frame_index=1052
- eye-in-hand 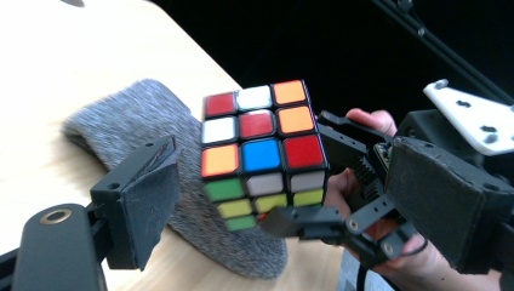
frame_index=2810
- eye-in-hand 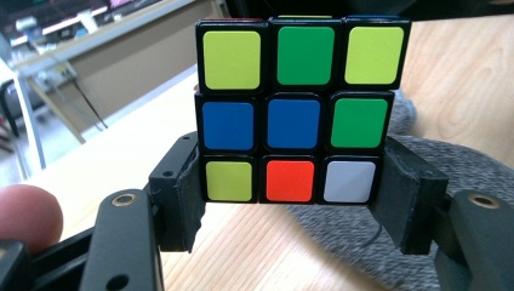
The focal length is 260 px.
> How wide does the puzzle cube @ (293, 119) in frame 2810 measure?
2.3 inches
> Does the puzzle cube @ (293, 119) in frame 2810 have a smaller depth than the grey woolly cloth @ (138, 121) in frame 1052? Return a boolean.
True
